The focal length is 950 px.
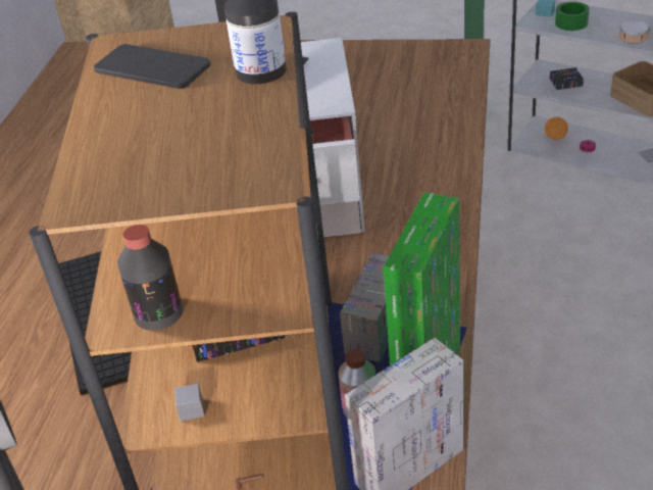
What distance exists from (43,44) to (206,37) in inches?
53.09

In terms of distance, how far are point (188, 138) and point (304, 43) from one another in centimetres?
84.2

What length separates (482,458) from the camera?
2.242 meters

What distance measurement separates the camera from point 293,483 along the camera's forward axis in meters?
1.412

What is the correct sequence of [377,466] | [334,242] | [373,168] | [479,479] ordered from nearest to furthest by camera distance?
[377,466]
[334,242]
[373,168]
[479,479]

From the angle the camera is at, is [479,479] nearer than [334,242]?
No

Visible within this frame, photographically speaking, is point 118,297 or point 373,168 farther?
point 373,168

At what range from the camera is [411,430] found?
1317mm

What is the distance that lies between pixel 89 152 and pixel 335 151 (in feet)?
1.965

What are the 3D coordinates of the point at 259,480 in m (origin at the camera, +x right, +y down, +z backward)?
(-0.100, 0.353, -1.421)

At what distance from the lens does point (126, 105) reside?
47.15 inches

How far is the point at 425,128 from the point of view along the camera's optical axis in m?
2.130

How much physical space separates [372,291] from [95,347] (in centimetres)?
57.4

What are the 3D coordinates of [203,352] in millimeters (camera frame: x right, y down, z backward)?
(-175, 154, -1352)

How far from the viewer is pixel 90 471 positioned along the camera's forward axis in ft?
4.829

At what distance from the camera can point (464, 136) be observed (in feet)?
6.861

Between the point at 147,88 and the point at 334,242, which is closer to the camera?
the point at 147,88

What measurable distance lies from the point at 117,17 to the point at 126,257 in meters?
1.917

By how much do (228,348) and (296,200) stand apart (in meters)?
0.417

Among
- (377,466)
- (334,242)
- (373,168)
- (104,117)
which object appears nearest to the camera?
(104,117)

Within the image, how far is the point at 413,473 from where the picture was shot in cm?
137.8

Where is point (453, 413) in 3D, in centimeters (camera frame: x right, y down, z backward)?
(18.3, 24.3, -136.6)

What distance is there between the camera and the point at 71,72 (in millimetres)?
2484
